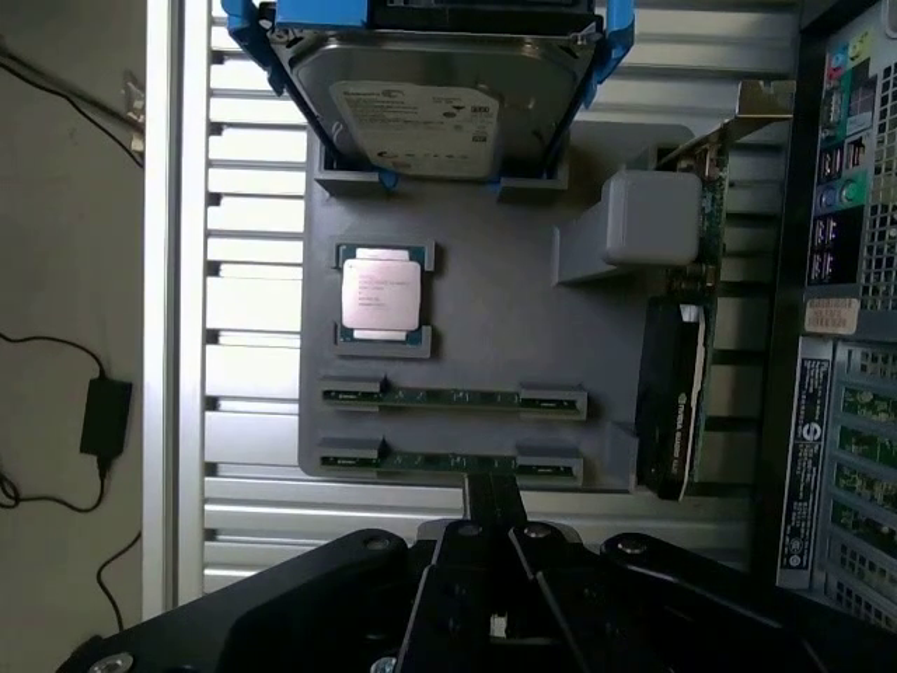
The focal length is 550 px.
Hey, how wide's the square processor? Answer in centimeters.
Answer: 4.2 cm
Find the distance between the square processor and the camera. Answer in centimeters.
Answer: 29.8 cm
